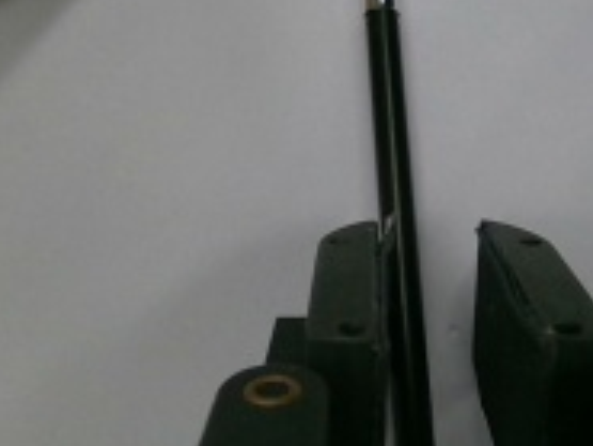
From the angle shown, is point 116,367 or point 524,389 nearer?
point 524,389

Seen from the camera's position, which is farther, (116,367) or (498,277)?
(116,367)

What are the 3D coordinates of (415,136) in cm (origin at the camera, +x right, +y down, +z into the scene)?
(2.1, -1.5, 11.9)

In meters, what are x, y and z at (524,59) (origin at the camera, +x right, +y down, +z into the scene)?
(0.040, -0.029, 0.120)

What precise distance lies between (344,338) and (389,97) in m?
0.062

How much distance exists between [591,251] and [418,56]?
0.045 metres

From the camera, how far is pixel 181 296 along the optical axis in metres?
0.116

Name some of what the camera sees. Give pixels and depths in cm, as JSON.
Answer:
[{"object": "thin black brush", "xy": [392, 194], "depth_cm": 11.5}]

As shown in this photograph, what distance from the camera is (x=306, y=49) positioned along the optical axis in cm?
12.5

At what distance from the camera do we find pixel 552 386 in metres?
0.069

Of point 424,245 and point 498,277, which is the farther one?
point 424,245

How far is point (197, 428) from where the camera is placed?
0.361 feet

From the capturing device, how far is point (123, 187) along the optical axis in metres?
0.122

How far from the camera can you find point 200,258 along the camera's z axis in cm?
11.7

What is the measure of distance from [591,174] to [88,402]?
0.297 feet

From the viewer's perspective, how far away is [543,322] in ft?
0.231

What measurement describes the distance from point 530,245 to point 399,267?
0.021 metres

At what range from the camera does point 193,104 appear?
125 mm
